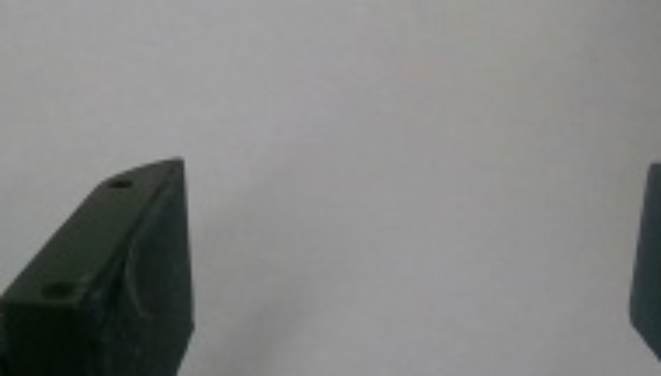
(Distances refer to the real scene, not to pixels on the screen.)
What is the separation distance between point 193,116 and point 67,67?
30 mm

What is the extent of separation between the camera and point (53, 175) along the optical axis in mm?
159

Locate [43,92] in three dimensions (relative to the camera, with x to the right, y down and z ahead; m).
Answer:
(-0.064, -0.021, 0.169)

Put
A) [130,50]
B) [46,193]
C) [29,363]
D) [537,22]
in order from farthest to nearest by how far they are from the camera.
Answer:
1. [537,22]
2. [130,50]
3. [46,193]
4. [29,363]

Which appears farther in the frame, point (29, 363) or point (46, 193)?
point (46, 193)

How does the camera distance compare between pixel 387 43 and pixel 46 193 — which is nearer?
pixel 46 193

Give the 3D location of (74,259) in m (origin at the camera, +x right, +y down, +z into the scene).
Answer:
(-0.026, 0.007, 0.078)

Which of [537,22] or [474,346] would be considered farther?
[537,22]

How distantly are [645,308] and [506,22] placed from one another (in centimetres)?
14.2

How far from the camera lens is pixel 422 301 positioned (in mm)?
174

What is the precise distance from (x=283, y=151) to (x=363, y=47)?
0.045 meters

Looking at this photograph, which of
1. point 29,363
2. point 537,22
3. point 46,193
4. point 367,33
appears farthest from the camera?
point 537,22

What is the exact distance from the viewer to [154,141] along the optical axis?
0.172 m

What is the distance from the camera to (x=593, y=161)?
216 millimetres

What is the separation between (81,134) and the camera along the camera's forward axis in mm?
167

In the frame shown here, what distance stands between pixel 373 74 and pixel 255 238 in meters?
0.062

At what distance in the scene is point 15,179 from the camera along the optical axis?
0.513 feet

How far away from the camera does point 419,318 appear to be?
171 millimetres

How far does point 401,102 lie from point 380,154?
0.019 metres

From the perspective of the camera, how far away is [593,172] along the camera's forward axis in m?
0.214

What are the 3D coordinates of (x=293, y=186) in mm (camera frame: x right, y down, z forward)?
(-9, 0, 178)

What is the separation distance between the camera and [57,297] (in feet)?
0.239

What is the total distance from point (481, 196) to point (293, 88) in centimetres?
5.6
